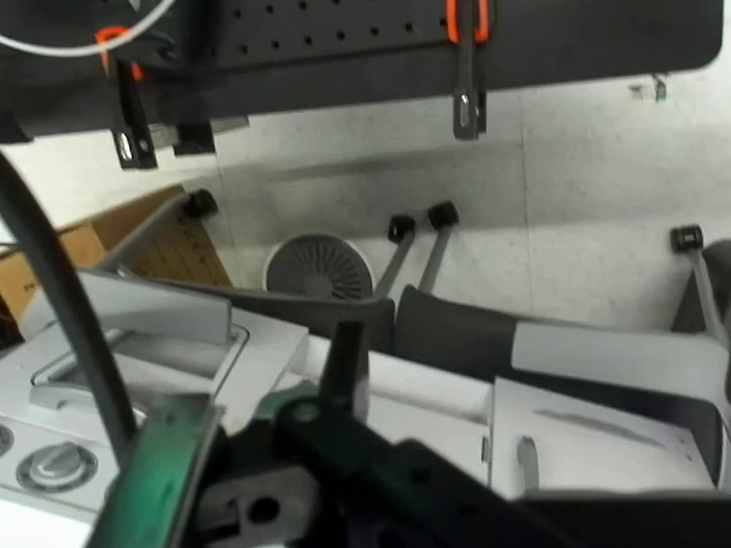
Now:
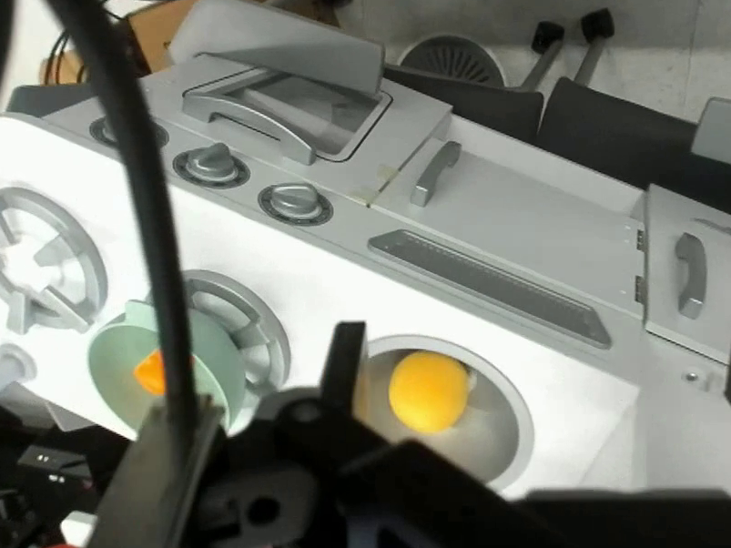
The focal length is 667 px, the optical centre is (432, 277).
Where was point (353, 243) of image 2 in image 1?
hidden
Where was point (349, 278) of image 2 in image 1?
out of view
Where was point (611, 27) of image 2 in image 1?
[455, 216]
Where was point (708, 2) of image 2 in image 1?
[533, 188]
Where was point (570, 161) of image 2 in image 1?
[421, 367]
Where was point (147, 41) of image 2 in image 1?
[6, 288]
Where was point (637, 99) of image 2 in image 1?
[489, 272]
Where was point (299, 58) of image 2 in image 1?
[149, 323]
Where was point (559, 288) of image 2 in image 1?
hidden
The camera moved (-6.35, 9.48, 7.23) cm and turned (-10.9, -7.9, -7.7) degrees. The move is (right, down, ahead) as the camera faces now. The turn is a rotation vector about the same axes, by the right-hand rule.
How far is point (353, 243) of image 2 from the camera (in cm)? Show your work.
Same point in image 1: hidden, so can't triangulate
Depth ≈ 50.0 cm
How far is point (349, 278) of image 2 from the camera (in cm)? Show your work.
Same point in image 1: out of view, so can't triangulate
Depth ≈ 48.1 cm
